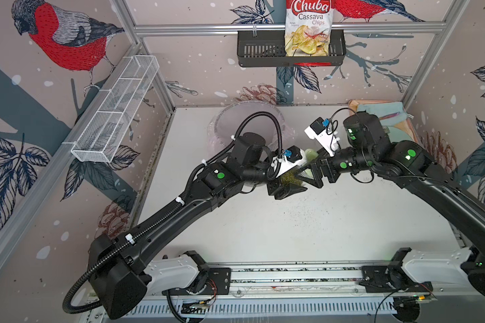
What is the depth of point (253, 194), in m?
0.654
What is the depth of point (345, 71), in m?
1.162
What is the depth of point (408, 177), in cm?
44.9
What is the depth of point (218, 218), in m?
0.881
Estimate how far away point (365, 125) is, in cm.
48.5
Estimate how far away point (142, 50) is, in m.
0.995
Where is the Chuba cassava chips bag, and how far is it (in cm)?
(309, 9), 86.0 cm
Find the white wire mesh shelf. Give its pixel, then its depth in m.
(136, 75), 0.929 m
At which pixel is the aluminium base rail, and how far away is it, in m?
(314, 281), 0.755 m
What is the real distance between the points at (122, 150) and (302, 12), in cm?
83.0
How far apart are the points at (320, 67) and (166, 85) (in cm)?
74.6
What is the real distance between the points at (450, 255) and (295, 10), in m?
0.831
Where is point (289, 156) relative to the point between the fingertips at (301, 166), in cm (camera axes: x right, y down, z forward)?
-3.6, -3.8, -7.2
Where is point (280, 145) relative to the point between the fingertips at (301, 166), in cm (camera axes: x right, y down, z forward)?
-5.8, -6.3, -7.2
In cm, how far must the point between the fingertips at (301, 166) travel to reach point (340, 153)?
12.3
